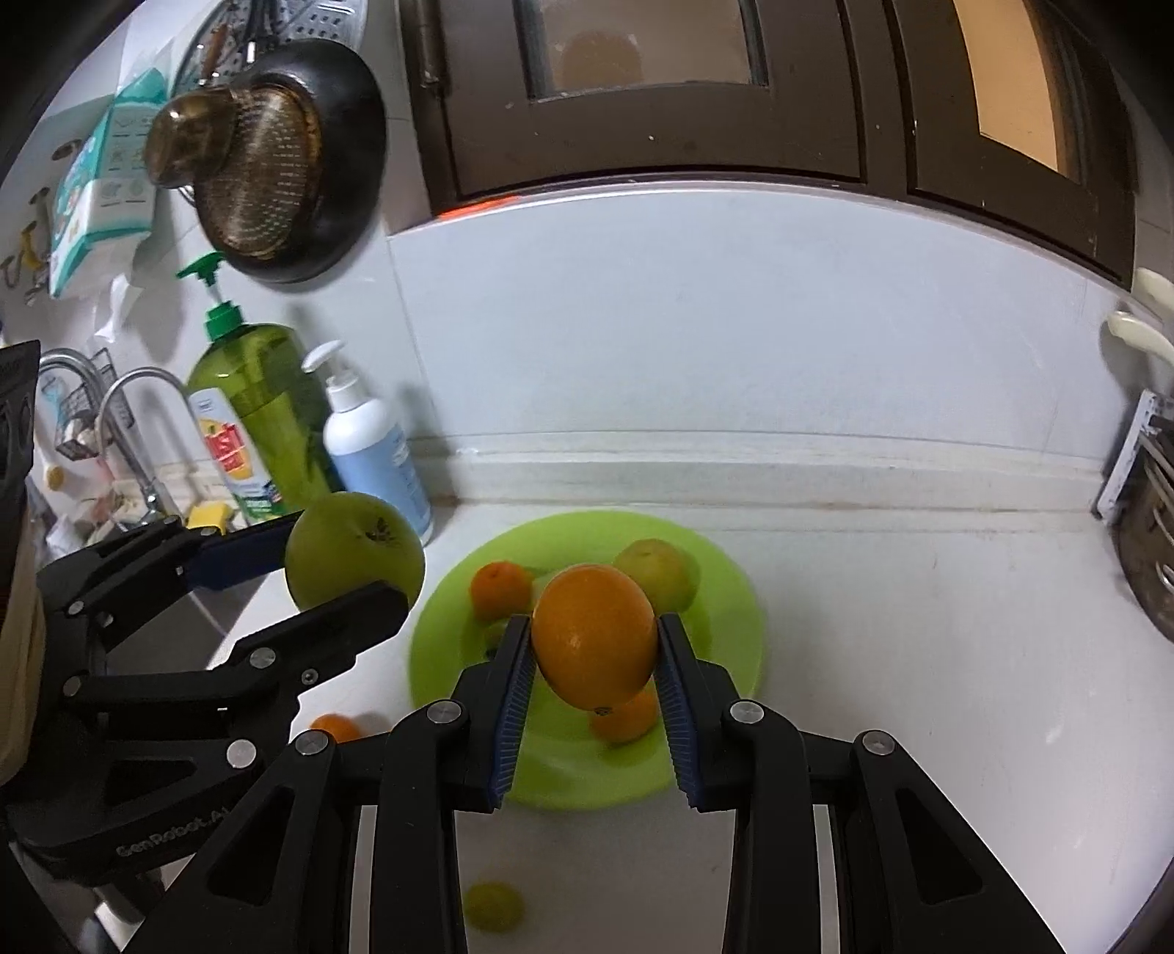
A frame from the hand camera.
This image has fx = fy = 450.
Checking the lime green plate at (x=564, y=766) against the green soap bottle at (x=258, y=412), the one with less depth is the lime green plate.
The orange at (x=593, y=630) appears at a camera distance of 101 mm.
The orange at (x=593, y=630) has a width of 30 mm.
